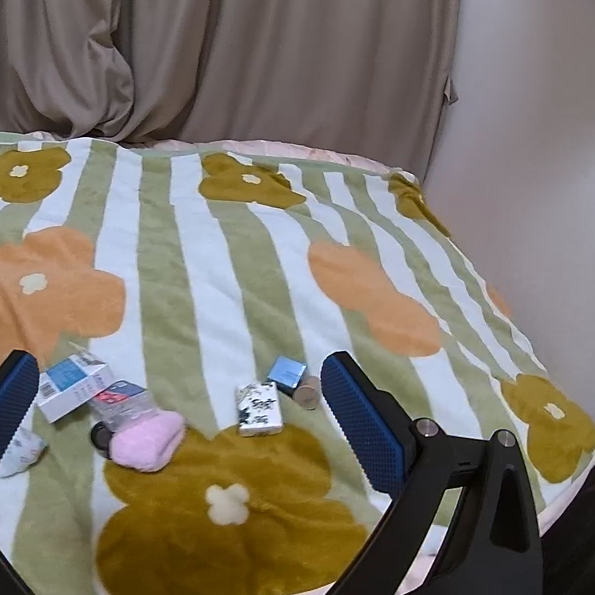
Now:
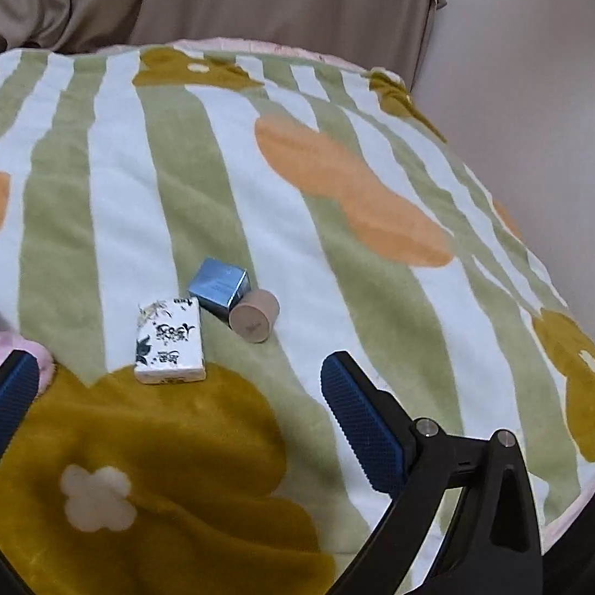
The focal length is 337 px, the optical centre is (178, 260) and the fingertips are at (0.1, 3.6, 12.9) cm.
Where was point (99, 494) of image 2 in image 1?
[229, 502]
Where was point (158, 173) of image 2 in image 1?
[242, 291]
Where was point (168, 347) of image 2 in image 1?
[260, 413]
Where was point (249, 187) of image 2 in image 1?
[305, 303]
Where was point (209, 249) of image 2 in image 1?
[277, 347]
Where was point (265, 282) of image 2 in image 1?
[314, 370]
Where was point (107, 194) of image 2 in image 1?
[205, 304]
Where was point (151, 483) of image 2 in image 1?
[258, 494]
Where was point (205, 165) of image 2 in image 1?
[275, 286]
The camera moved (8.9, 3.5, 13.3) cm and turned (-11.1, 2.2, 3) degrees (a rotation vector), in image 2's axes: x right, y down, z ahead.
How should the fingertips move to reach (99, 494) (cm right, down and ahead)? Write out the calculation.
Same point in image 1: (229, 502)
Lens distortion: too large to triangulate
Depth by eye ≈ 14.9 cm
Right of the camera ≈ -4.3 cm
Down from the camera ≈ 12.9 cm
Offset = (right, down, depth) - fingertips = (-4.3, 12.9, 14.9) - (0.1, 3.6, 12.9) = (-4.4, 9.3, 2.0) cm
Is that point where the fingertips would close? no
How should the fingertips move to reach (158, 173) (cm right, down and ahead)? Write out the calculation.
Same point in image 1: (242, 291)
Lens distortion: small
Corrected for the turn = (242, 291) rotated by (11.1, -2.2, -3) degrees = (229, 222)
Shift in x = 229 - 158 = 71 px
Pixels from centre = 229 - 178 = 51 px
Depth = (focal length × move right - pixels from centre × move ahead) / shift = (337 × 8.9 - 51 × 13.3) / 71 = (2999.3 - 678.3) / 71 = 2321 / 71 = 32.7 cm
Right of the camera ≈ -2.0 cm
Down from the camera ≈ -8.6 cm
Offset = (right, down, depth) - fingertips = (-2.0, -8.6, 32.7) - (0.1, 3.6, 12.9) = (-2.1, -12.2, 19.8) cm
Is that point where the fingertips would close? no
